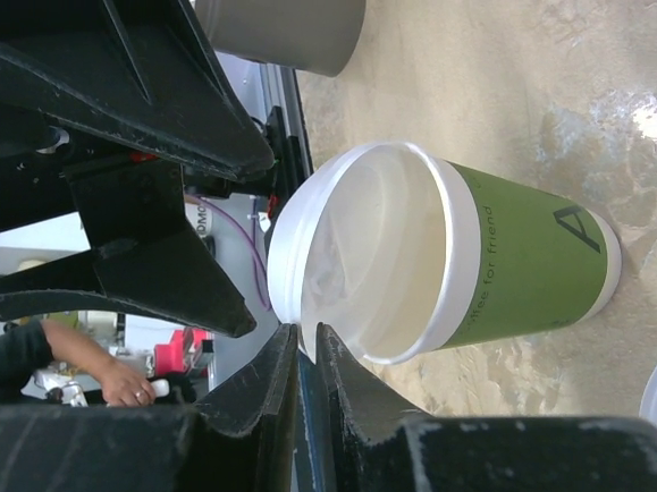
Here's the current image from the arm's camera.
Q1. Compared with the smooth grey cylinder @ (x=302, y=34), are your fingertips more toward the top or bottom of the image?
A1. Bottom

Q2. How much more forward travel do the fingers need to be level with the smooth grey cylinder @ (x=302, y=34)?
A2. Roughly 36 cm

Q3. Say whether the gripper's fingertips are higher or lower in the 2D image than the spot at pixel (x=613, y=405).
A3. Higher

